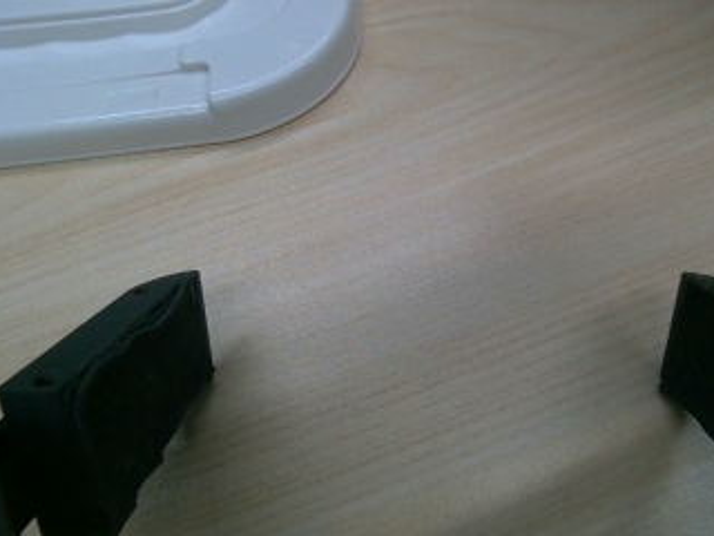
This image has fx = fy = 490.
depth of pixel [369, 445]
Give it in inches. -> Pixel [369, 445] sits about 3.8 in away.
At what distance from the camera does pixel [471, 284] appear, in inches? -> I'd estimate 4.3 in.
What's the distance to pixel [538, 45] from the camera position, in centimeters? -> 13.9 cm or so.
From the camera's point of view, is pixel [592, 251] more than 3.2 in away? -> Yes.
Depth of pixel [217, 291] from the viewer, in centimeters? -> Somewhere near 11.4 cm.
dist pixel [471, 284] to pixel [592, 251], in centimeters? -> Around 3.0 cm.
